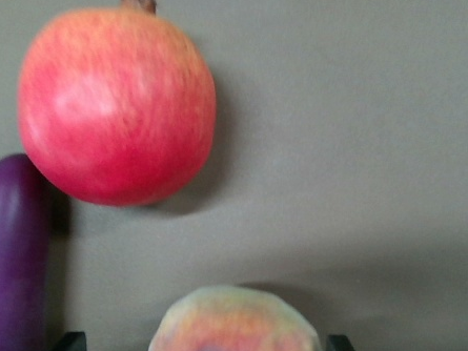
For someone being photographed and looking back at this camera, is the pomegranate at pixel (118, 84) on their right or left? right
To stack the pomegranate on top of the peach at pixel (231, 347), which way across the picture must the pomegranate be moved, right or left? right
